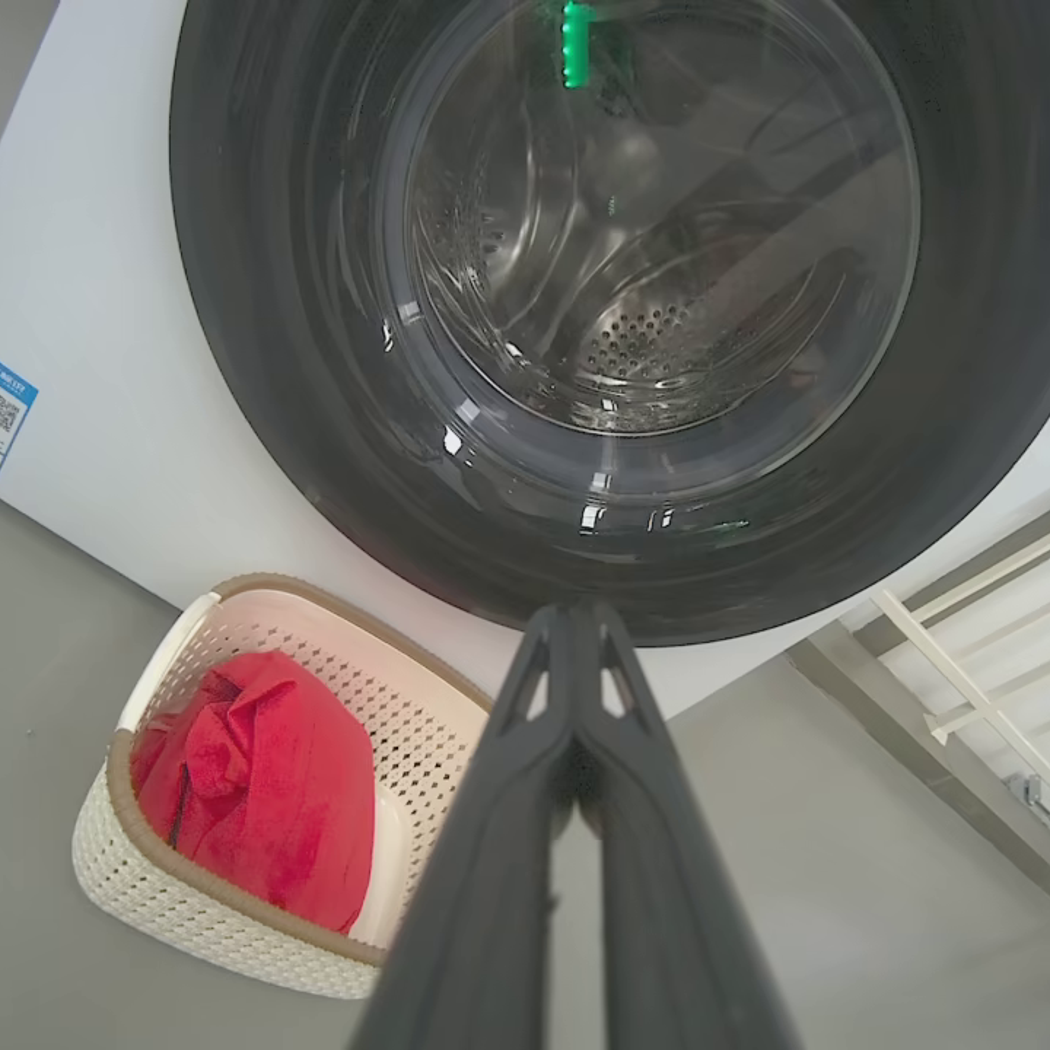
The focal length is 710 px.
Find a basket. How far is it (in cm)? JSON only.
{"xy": [420, 709], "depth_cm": 62.4}
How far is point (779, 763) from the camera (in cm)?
135.8
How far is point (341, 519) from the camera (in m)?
0.492
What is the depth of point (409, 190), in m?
0.434
